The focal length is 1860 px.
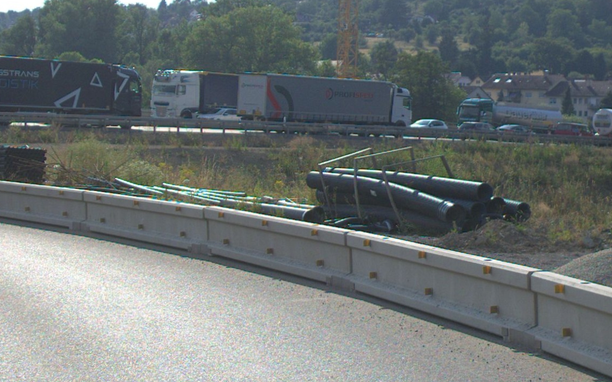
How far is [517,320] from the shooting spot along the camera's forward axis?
504 inches

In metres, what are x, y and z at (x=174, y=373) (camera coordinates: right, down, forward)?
(-0.81, 1.12, 11.51)

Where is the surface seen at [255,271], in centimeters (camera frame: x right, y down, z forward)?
(-49, 78, 1815)

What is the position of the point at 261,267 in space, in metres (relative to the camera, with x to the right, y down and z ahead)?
(-0.45, 0.76, 18.61)

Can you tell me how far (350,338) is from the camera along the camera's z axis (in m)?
13.0

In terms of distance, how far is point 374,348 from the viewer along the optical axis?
41.2 ft

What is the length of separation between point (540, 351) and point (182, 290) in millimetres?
5084

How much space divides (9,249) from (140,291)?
4907mm

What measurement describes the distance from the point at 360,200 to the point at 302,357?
24305 millimetres

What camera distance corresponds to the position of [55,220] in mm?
24768

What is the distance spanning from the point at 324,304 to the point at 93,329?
227 cm

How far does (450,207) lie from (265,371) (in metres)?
21.0

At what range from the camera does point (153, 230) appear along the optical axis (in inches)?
854

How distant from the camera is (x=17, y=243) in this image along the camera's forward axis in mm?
21787

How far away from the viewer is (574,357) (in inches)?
453

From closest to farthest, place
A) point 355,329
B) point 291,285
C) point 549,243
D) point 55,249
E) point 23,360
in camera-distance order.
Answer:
point 23,360
point 355,329
point 291,285
point 55,249
point 549,243

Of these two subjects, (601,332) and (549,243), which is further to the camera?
(549,243)

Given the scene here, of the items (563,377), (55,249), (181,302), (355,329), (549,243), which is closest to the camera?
(563,377)

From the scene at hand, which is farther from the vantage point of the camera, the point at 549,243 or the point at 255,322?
the point at 549,243

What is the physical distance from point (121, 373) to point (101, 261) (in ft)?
25.1

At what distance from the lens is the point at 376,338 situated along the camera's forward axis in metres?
13.0

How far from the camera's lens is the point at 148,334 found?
43.9ft

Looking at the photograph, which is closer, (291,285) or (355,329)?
(355,329)
